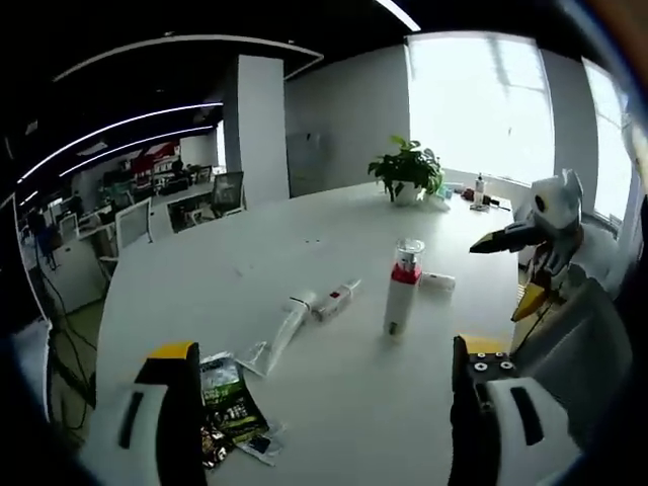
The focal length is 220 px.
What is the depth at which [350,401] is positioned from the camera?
219mm

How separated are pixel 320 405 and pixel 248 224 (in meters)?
0.788

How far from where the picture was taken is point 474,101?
5.134 ft

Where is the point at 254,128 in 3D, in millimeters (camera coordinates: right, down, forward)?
(-1022, -1608, 2547)

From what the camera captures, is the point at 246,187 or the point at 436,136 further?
the point at 246,187

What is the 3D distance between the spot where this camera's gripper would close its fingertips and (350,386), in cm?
18.7

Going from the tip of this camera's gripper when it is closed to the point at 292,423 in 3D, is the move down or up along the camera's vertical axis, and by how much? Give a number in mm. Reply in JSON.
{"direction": "down", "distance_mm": 170}

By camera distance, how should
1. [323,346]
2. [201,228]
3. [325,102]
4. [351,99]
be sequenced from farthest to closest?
1. [325,102]
2. [351,99]
3. [201,228]
4. [323,346]

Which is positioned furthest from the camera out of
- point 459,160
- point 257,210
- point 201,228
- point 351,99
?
point 351,99

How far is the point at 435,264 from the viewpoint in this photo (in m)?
0.512

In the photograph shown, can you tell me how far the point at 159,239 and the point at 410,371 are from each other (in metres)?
1.067

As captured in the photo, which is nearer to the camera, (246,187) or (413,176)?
(413,176)

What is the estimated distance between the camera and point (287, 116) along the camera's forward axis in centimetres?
369.5

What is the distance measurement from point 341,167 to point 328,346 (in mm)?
3209

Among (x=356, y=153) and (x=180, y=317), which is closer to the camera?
(x=180, y=317)

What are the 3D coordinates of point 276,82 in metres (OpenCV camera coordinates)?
(-0.768, -2.420, 2.481)

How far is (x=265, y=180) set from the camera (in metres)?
2.953

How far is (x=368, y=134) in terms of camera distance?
2693 millimetres

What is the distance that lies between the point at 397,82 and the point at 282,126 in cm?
177.6

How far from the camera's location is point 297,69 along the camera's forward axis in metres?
3.024

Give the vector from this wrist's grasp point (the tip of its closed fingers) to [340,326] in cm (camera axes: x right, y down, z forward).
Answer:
(2.4, 9.2, 22.4)

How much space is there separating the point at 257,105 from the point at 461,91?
2.655 m

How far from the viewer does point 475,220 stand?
824 mm

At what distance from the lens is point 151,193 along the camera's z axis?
290.4cm

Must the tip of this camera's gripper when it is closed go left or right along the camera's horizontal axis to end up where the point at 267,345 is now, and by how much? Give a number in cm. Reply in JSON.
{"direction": "left", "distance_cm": 9.6}

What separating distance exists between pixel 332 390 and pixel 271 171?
123.18 inches

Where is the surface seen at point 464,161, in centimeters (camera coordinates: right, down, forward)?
(155.7, -93.7, 195.3)
